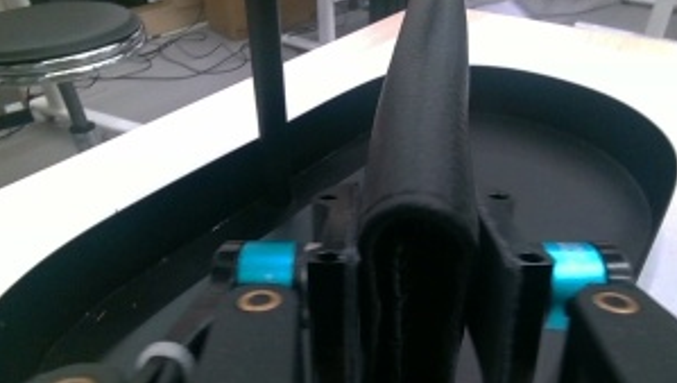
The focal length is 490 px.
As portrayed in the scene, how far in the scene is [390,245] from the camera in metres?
0.08

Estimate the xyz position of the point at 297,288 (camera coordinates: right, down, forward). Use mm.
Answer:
(-7, 16, 81)

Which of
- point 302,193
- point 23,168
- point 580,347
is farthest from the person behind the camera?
point 23,168

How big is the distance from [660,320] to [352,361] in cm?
4.9

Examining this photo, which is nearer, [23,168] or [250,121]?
[250,121]

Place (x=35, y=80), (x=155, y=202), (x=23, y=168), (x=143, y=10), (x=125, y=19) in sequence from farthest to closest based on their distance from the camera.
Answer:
1. (x=143, y=10)
2. (x=23, y=168)
3. (x=125, y=19)
4. (x=35, y=80)
5. (x=155, y=202)

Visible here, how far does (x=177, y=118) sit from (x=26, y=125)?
1.79 meters

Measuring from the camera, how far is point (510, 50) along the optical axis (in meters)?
0.39

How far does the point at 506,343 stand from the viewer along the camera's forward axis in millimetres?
74

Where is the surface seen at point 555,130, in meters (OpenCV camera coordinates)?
(0.119, -0.033, 0.264)

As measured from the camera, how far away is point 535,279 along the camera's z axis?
7.2 cm

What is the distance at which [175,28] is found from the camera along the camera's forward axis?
8.519 feet

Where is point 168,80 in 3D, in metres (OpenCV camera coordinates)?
(-0.702, -0.458, 2.121)

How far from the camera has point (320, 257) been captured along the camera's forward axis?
82 mm

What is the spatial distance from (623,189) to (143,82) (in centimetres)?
215.3

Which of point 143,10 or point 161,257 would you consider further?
point 143,10

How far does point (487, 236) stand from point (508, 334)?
0.02 metres

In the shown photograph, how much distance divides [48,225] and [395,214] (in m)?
0.23

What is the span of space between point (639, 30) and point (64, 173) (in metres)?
2.86

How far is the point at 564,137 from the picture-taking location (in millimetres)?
260

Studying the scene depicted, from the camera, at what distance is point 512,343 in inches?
2.92

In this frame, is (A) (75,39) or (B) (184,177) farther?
(A) (75,39)

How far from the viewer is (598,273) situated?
0.259ft
